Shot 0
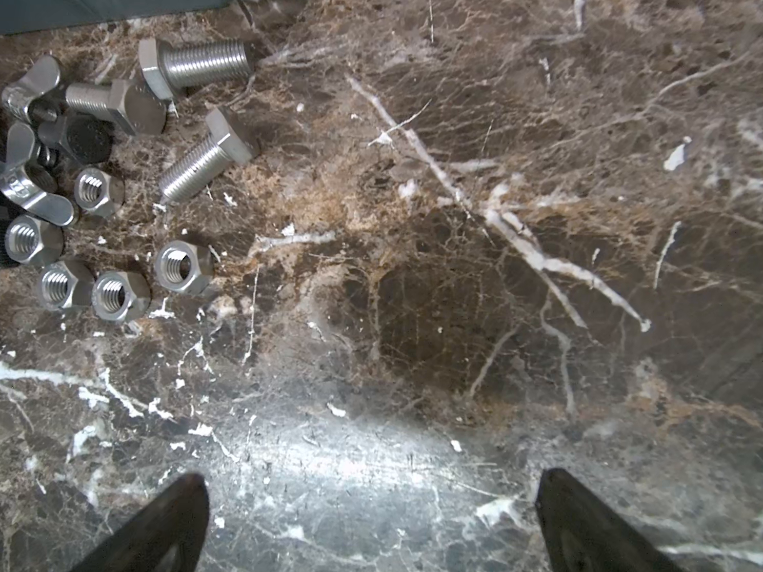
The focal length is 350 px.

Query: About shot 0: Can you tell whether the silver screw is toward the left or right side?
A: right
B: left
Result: B: left
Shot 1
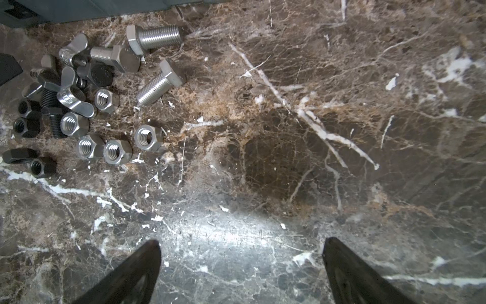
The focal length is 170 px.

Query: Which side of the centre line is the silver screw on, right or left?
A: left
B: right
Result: A: left
